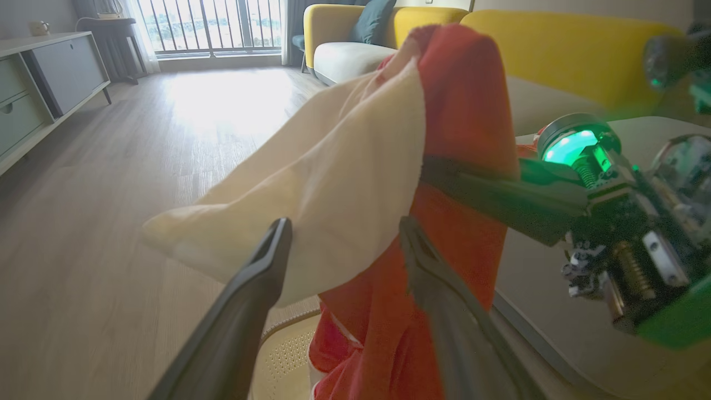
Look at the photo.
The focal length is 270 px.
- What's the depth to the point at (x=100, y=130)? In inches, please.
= 61.5
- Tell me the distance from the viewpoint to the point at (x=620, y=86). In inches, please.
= 41.4
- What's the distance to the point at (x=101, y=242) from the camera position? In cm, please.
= 84.0
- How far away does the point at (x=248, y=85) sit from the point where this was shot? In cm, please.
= 250.4
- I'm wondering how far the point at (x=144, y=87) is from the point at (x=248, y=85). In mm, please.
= 912
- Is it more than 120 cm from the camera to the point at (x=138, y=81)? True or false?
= true
